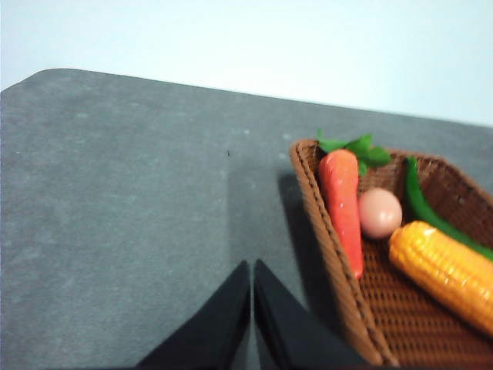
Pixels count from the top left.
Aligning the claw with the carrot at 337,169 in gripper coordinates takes 8.3 cm right and 3.5 cm down.
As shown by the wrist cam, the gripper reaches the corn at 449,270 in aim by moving down.
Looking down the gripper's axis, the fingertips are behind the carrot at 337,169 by 22.4 cm.
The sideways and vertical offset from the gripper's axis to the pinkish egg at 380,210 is 11.7 cm right and 6.3 cm down.
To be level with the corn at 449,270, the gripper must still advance 11.7 cm.
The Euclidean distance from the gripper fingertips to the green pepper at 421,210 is 29.0 cm.
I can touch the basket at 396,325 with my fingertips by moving 10.5 cm right, 11.7 cm down and 10.2 cm forward.
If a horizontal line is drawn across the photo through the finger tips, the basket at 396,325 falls below it.
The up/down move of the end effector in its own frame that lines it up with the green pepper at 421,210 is 7.8 cm down.
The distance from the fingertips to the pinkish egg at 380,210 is 23.2 cm.
